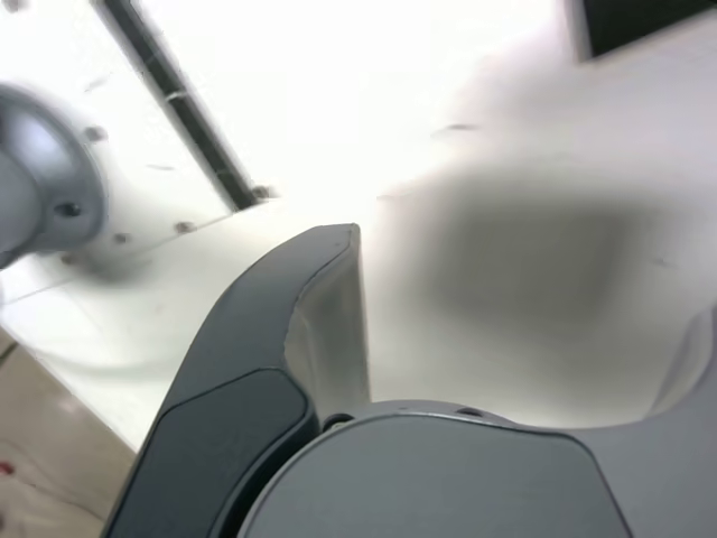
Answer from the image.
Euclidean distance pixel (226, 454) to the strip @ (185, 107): 208 mm
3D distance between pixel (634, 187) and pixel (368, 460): 200 mm
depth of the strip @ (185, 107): 224 mm
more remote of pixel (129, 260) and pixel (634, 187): Pixel (129, 260)
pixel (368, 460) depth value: 57 mm
